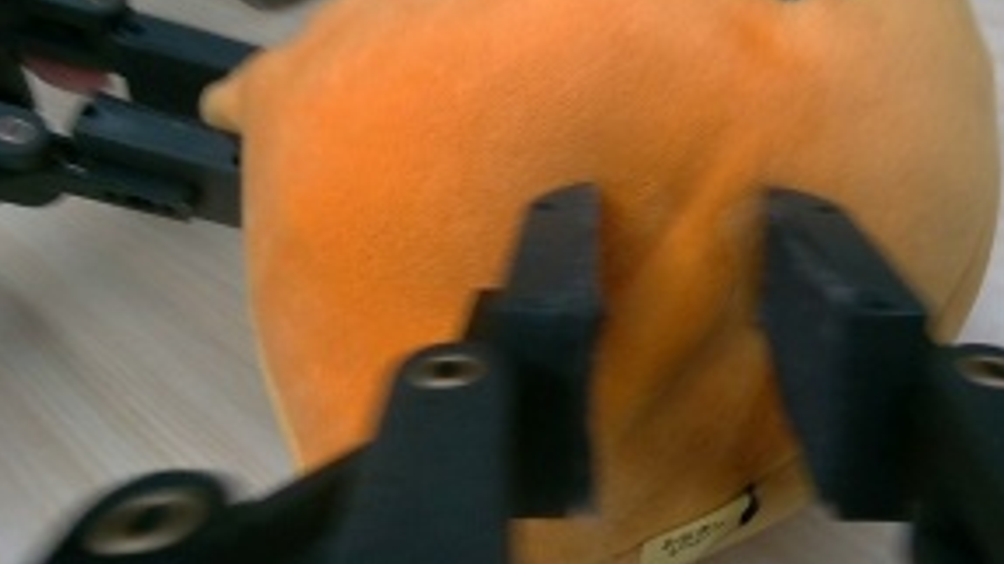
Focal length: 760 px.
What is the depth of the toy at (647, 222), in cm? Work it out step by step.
Actual size ≈ 11.7 cm
Opposite edges: (264, 351), (990, 108)
Size in the image = √((990 − 264)² + (351 − 108)²) = 766 px
Depth = focal length × actual size / size in the image = 760 × 11.7 / 766 = 11.6 cm
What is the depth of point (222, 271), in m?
0.232
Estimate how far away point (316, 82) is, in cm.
10.8
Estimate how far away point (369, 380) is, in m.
0.100
